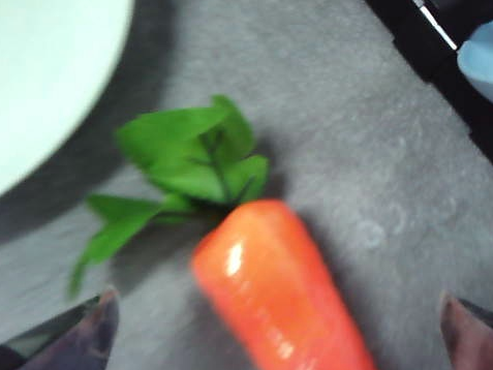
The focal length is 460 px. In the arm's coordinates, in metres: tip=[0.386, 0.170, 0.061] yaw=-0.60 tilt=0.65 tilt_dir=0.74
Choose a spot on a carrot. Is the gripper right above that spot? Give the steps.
Carrot: at (289, 329)
Spot straight below the gripper: (275, 305)
Offset right in the picture ≈ 0.005 m
Offset up in the picture ≈ -0.007 m
Picture right, in the arm's axes = (cos(yaw), sin(yaw)) = (cos(-0.60), sin(-0.60)) = (0.825, -0.565)
Picture up, in the arm's axes = (-sin(yaw), cos(yaw)) = (0.565, 0.825)
Move = offset right × picture right + offset up × picture up = 0.005 × (0.825, -0.565) + (-0.007) × (0.565, 0.825) = (0.000, -0.009) m
Goal = tip + move = (0.386, 0.170) + (0.000, -0.009) = (0.386, 0.161) m
Distance to move = √(0.000² + (-0.009)²) = 0.009 m
Lined up (within 0.02 m)? 0.009 < 0.02, so yes
